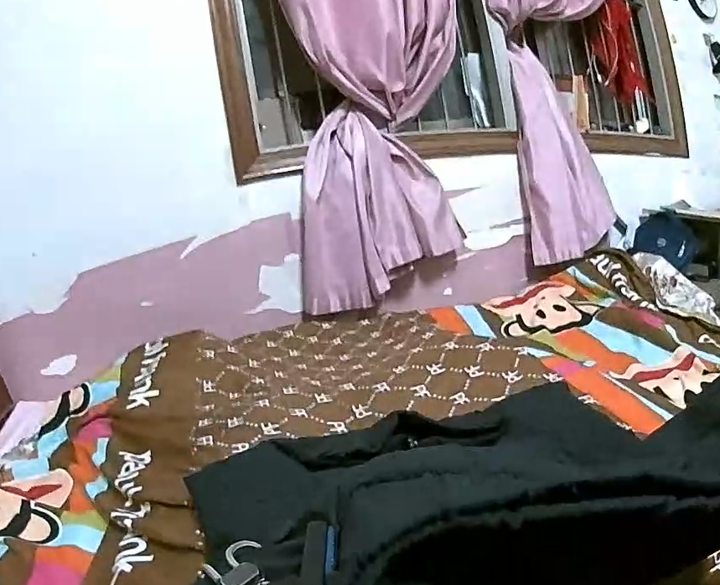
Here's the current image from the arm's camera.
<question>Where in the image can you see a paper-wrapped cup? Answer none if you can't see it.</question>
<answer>none</answer>
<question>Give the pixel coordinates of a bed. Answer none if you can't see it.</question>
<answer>(x=303, y=386)</answer>
